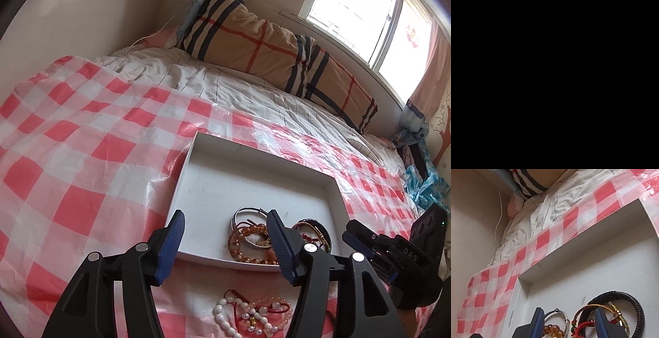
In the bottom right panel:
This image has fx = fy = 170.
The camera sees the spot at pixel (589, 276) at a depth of 23.2 centimeters.
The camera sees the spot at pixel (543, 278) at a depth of 33.4 centimeters.
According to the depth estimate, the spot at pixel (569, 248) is 27.1 centimeters from the camera.
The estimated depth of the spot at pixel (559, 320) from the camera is 22.9 centimeters.
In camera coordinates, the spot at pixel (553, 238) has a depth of 45.5 centimeters.
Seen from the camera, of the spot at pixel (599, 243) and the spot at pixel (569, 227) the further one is the spot at pixel (569, 227).
